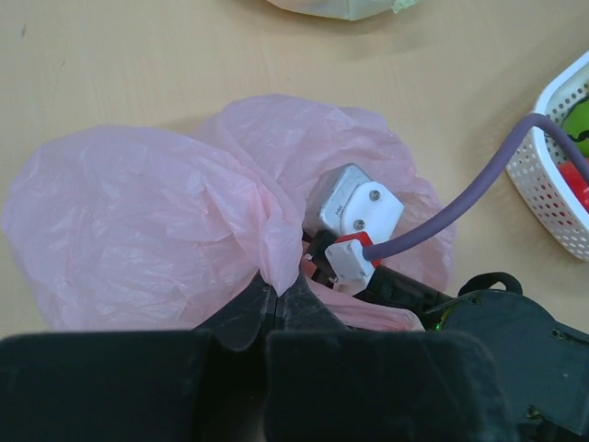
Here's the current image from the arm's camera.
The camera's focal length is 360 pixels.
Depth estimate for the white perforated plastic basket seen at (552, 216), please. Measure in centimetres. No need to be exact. Approx. 39 cm
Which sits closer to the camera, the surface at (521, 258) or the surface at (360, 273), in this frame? The surface at (360, 273)
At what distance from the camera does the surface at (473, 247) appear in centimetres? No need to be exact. Approx. 42 cm
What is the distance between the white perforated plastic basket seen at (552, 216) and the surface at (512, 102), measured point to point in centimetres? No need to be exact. Approx. 15 cm
